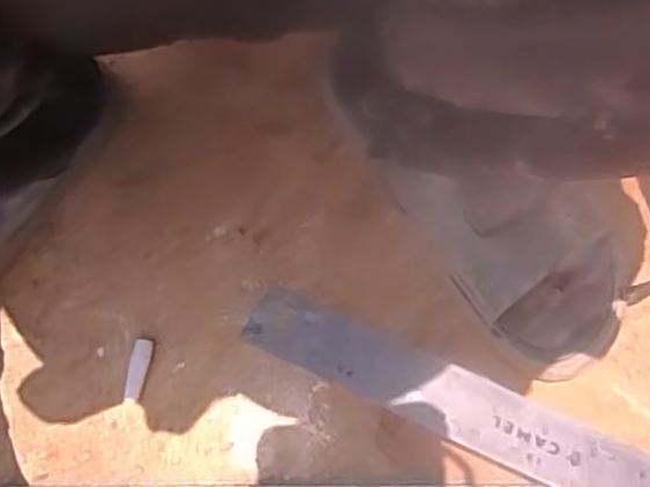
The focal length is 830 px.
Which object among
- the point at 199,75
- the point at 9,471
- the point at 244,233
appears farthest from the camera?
the point at 199,75

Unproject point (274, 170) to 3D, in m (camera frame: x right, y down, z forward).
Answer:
(-0.034, -0.049, 0.554)

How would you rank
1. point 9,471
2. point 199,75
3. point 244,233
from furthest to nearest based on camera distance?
point 199,75 > point 244,233 > point 9,471

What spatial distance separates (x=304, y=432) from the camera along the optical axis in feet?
1.548

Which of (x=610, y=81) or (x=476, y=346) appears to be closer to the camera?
(x=610, y=81)

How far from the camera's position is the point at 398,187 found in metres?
0.501

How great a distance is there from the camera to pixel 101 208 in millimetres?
550

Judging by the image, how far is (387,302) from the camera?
51.2 cm

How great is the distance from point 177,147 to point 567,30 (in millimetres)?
444

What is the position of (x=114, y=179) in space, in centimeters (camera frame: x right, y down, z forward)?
(-14.1, -4.3, 56.1)

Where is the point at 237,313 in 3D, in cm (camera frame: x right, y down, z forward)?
(-5.3, 4.3, 50.7)

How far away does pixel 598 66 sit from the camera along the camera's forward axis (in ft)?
0.538

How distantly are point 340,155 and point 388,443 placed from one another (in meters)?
0.197

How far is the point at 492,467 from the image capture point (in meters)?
0.464

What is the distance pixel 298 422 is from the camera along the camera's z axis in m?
0.474

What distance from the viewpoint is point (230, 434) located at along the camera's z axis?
0.472 m

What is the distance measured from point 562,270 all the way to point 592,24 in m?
0.344

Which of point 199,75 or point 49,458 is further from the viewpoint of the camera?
point 199,75

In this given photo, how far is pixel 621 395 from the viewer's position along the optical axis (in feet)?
1.585

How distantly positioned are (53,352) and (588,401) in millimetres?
316

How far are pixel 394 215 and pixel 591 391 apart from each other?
164 mm

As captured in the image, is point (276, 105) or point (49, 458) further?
point (276, 105)
